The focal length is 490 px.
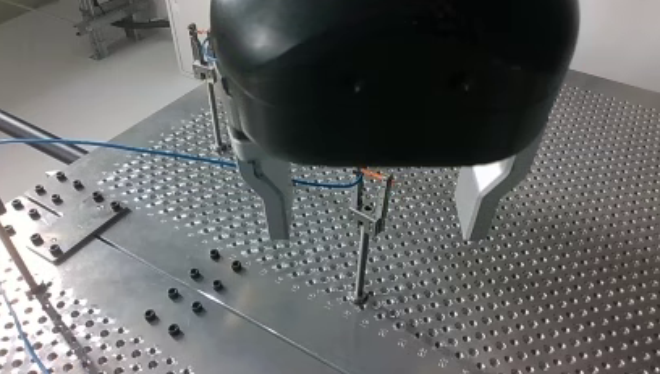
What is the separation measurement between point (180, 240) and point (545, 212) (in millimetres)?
434

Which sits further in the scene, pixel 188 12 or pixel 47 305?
pixel 188 12

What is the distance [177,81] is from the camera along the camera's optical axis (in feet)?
7.057

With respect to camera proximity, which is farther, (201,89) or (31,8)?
(31,8)

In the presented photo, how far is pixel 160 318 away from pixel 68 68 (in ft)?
6.850

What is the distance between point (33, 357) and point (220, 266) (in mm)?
181

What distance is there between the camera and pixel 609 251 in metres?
0.553

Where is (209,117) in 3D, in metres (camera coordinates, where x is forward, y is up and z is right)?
(0.733, 0.103, -0.178)

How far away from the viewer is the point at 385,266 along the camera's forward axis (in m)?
0.527

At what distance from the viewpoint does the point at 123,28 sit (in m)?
2.430

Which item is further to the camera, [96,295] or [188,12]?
[188,12]

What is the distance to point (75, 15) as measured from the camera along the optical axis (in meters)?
2.603

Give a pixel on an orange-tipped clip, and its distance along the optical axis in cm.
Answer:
[366, 217], 40.9 cm

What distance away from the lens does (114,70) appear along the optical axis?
2.202m

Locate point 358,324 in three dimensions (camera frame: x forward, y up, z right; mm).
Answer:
(470, -132, 27)

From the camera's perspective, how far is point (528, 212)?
0.599 meters

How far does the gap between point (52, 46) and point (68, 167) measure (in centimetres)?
206.8

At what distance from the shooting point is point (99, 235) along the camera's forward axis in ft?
1.794
